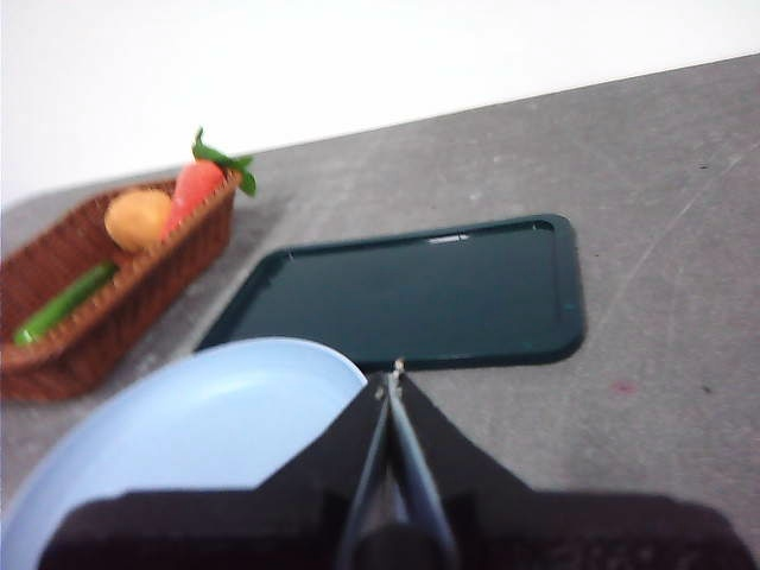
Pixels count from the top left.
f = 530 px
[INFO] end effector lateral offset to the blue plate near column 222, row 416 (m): left 0.10
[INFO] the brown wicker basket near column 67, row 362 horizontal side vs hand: left
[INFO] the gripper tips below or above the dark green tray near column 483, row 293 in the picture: below
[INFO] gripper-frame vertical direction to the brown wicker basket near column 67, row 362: down
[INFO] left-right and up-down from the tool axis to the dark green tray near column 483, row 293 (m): right 0.06, down 0.07
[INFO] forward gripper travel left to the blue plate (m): 0.17
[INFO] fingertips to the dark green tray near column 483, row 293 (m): 0.25
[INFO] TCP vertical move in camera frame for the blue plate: down
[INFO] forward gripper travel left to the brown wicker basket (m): 0.21
